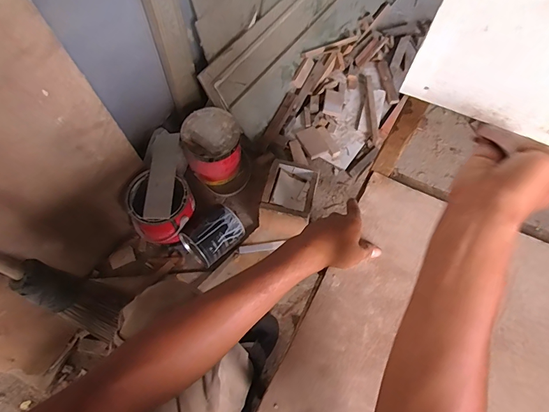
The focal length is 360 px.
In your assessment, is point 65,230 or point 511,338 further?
point 65,230

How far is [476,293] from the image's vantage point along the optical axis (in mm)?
308

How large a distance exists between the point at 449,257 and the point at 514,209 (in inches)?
2.49

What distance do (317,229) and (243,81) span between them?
697mm

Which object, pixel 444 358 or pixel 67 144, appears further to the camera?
pixel 67 144

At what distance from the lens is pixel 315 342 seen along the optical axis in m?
0.451

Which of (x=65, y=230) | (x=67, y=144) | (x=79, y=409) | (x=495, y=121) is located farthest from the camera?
(x=65, y=230)

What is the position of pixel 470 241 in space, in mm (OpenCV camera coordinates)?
(163, 29, 313)

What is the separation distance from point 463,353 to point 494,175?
0.153 metres

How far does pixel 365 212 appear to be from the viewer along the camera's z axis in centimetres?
53.5

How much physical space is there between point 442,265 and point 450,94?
189 mm

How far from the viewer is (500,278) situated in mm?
308

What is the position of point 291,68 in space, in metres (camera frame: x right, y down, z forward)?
(0.048, -0.419, 1.111)

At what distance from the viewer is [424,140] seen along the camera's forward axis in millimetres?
1117

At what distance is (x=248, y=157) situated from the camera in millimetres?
1049

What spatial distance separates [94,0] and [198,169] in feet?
1.376

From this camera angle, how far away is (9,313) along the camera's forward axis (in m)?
0.679

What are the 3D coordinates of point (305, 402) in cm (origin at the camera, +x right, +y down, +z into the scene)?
(3.5, 22.7, 42.4)

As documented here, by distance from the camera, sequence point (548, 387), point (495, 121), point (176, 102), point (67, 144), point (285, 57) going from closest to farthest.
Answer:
point (495, 121), point (548, 387), point (67, 144), point (176, 102), point (285, 57)

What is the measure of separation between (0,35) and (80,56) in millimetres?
188

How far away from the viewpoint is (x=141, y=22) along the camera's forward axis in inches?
30.01

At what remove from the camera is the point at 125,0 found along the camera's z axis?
2.311 ft

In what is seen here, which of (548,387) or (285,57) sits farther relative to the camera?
(285,57)
